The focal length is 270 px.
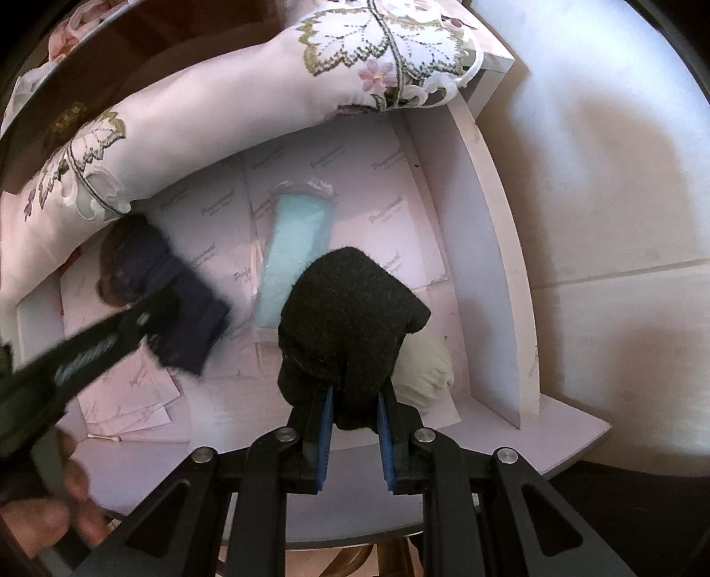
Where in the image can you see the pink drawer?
(496, 248)

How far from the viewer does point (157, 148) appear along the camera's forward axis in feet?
0.311

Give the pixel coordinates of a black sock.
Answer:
(346, 320)

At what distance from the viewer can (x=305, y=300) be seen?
98mm

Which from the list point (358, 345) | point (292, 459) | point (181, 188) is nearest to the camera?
point (292, 459)

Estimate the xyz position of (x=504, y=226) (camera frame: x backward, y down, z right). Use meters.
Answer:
(-0.133, -0.047, 0.086)

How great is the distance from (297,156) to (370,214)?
0.082m

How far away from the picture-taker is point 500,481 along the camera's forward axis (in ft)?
0.167

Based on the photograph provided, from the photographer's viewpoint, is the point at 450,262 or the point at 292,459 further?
the point at 450,262

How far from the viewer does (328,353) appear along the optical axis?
97 millimetres

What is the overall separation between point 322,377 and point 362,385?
1.5cm

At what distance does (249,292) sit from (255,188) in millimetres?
87

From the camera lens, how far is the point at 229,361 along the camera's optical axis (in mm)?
202

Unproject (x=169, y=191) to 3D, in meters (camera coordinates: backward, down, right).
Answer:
(-0.196, -0.110, -0.173)

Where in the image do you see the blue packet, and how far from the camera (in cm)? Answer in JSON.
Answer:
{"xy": [294, 248], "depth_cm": 19.4}

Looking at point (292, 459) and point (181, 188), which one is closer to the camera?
point (292, 459)

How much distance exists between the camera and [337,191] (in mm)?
204

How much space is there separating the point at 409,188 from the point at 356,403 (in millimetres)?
178

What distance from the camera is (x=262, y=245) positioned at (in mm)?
202

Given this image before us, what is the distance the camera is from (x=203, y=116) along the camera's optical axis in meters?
0.092
